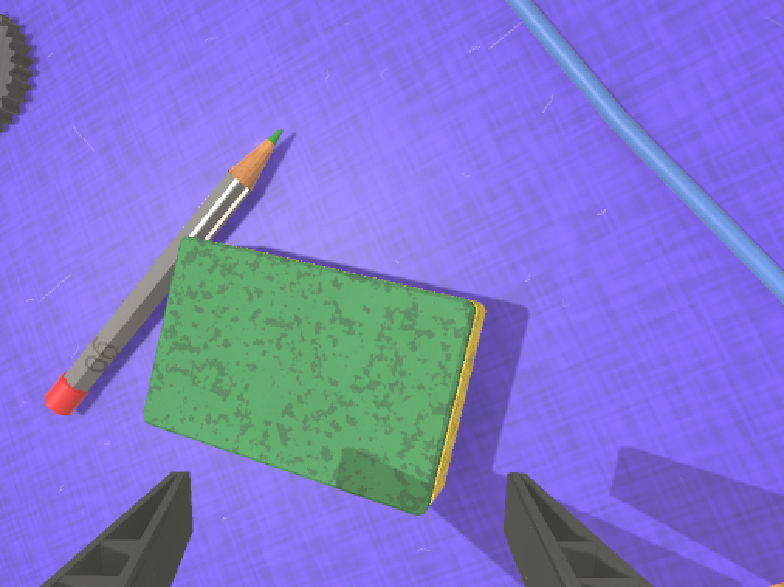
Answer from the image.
Prompt: How far ahead of the fingertips, along the gripper's axis, is the pencil (centimeters)? Answer in JSON.
Response: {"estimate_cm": 8.7}

Prompt: Robot, how far are your fingertips from the sponge (centimeters)? Answer in JSON.
Response: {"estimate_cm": 4.8}

Prompt: Which one is the hand closer to, point (82, 253) or point (539, 205)? Answer in JSON.
Response: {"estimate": "point (539, 205)"}

Prompt: Checking alignment with the pencil: does the arm go left or right? Answer in JSON.
Response: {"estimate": "left"}

Prompt: Give the vertical distance between the gripper's pointing direction and the pencil in the hand-mounted camera view. Use centimeters. Answer in JSON. Use signs: + is down.
Response: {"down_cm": -2.8}

Prompt: Compute the x-y correction (end-effector frame, no approach) needed to point the gripper at point (371, 157). Use centimeters. Answer in JSON. Count right and down as positive.
Response: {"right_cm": 0.7, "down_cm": -6.8}

Prompt: How far forward along the gripper's pointing direction does point (371, 157) sit relative to the gripper's fingertips (centimeters)? Answer in JSON.
Response: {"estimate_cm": 8.5}

